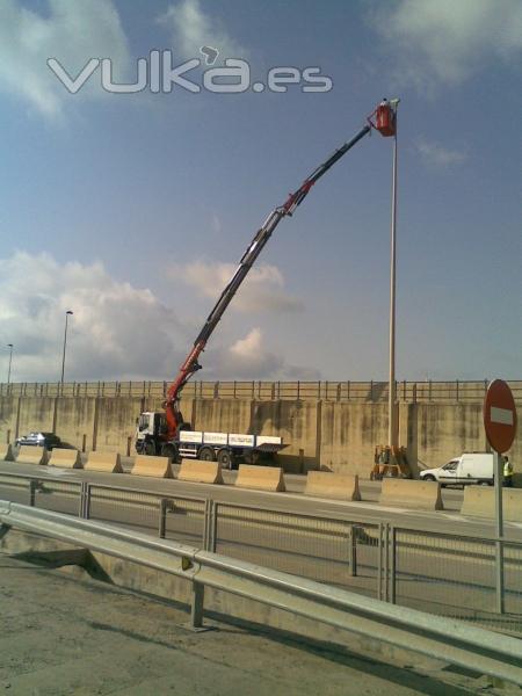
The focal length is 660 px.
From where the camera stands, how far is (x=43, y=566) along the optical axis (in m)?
8.54

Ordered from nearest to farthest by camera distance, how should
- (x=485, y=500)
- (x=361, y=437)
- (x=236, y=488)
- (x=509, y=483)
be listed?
(x=485, y=500) < (x=236, y=488) < (x=509, y=483) < (x=361, y=437)

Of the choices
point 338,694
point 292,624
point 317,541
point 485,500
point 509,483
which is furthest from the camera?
point 509,483

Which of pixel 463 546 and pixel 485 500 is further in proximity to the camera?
pixel 485 500

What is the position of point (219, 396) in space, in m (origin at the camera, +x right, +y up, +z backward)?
(-3.07, -3.59, -49.47)

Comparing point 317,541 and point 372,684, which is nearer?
point 372,684

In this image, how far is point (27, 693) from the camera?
4.48 m

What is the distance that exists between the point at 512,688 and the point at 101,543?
4.21 m

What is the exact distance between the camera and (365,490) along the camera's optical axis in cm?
2883

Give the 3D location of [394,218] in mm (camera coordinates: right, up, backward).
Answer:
(6919, 6680, -34250)

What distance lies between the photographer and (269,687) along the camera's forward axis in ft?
15.9

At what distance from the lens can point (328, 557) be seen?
8852mm

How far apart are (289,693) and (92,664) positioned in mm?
1532

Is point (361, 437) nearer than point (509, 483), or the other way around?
point (509, 483)

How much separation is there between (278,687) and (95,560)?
14.5 feet

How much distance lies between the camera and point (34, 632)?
228 inches

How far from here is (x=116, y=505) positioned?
37.3ft

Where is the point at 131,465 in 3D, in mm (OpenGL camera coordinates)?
(-7490, -6819, -38406)

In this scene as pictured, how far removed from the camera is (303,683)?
4.98m

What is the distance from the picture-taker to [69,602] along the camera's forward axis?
6.91 meters

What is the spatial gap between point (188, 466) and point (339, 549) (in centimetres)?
2033

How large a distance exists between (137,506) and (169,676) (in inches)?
250

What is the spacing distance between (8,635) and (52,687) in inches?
51.1
